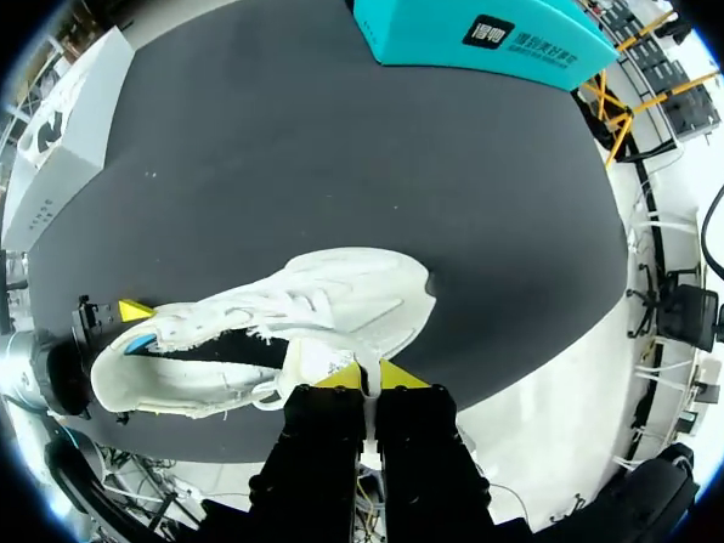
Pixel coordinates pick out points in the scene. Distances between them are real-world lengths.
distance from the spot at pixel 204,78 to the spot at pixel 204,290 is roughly 27.3 cm
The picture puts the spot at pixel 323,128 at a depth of 23.0 cm.
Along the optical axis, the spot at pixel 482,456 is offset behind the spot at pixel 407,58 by 83.2 cm.
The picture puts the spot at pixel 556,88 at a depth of 27.1 cm.
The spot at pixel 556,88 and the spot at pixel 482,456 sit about 162.8 cm from each other.
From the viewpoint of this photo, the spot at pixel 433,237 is 23.9 cm away.
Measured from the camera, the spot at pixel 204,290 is 21.7 cm away.
